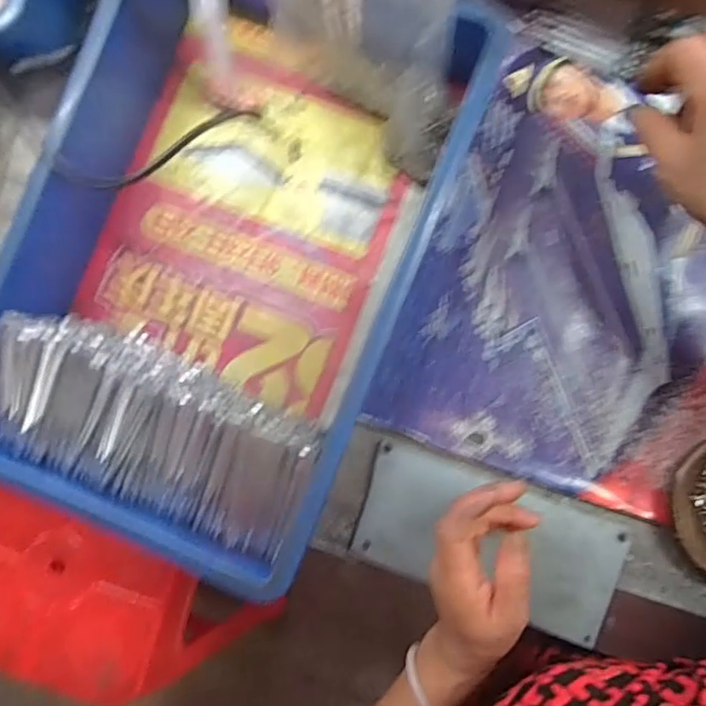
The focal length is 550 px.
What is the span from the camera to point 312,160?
47.2 cm

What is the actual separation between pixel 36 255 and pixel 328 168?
0.767ft

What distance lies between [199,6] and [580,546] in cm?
41.1

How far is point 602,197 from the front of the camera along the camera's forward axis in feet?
1.426

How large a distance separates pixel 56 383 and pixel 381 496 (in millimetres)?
253

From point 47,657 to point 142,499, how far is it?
15.12 inches

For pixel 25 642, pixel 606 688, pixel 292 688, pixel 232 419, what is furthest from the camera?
pixel 292 688

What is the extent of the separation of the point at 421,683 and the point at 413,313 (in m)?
0.278

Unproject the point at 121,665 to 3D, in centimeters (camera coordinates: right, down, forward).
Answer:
(-26.1, 35.5, 61.2)

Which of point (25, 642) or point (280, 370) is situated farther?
point (25, 642)

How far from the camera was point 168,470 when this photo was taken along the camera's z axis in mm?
395

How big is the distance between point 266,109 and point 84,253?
19.2cm

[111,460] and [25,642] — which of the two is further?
[25,642]

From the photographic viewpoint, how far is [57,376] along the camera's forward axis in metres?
0.408

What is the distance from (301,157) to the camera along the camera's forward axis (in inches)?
18.63

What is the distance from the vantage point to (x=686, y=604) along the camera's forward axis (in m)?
0.381

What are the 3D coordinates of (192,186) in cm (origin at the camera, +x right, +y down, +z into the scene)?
(-13.2, -13.7, 48.5)

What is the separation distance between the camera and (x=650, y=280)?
422 millimetres

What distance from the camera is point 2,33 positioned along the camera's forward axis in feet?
1.499

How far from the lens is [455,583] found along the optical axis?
1.093 ft

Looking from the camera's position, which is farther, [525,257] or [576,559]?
[525,257]

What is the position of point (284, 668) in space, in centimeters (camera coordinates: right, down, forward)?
(-12.9, 60.6, 101.4)

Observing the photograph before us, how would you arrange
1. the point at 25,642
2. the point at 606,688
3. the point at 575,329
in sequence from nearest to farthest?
the point at 606,688 → the point at 575,329 → the point at 25,642
